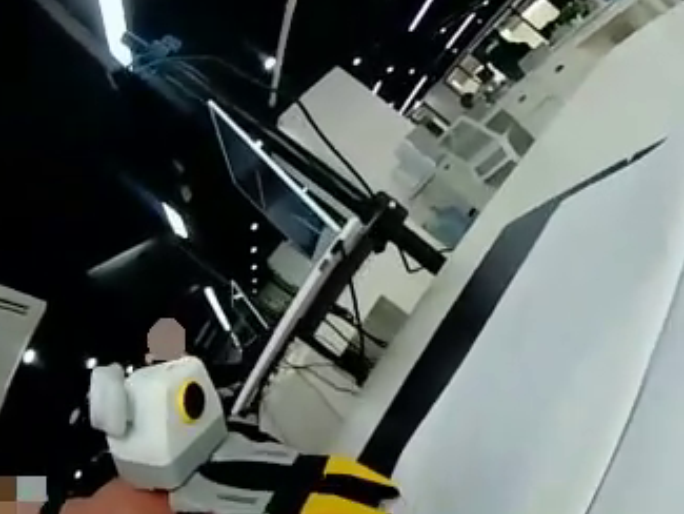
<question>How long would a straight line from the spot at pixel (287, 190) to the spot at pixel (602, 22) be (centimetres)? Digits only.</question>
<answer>259.2</answer>
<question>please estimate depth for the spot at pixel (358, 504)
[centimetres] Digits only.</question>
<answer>22.0</answer>
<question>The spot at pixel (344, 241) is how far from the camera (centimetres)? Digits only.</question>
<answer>51.4</answer>
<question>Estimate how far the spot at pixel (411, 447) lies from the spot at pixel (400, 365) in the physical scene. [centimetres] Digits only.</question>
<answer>17.1</answer>
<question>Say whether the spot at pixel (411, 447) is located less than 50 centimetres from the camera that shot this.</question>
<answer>yep</answer>
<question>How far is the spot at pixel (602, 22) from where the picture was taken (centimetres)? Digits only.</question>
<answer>212.2</answer>
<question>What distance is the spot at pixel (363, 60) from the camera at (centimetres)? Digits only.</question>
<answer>529.8</answer>
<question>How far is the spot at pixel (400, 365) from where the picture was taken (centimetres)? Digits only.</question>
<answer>43.8</answer>
